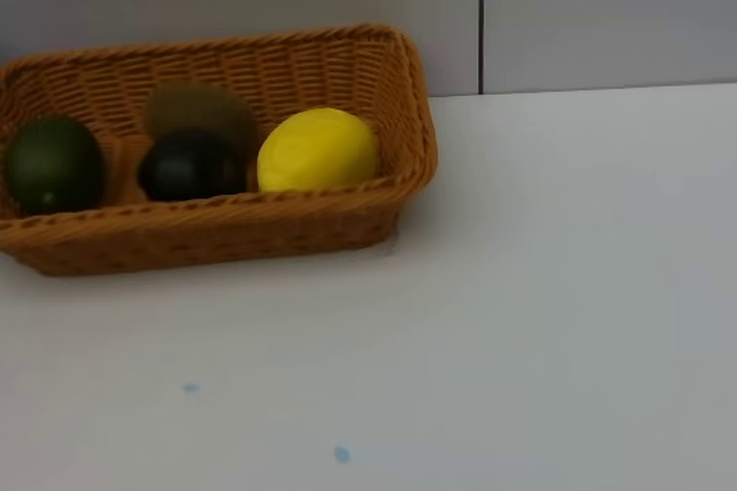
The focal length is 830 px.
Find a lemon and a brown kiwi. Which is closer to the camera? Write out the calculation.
Lemon: pixel (320, 149), depth ≈ 51.6 cm
Brown kiwi: pixel (181, 105), depth ≈ 58.4 cm
Comparison: 51.6 < 58.4
Answer: lemon
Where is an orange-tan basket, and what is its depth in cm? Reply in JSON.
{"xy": [363, 70], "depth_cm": 62.4}
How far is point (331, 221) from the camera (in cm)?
51.7
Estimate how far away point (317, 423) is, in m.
0.465
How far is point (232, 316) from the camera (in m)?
0.524
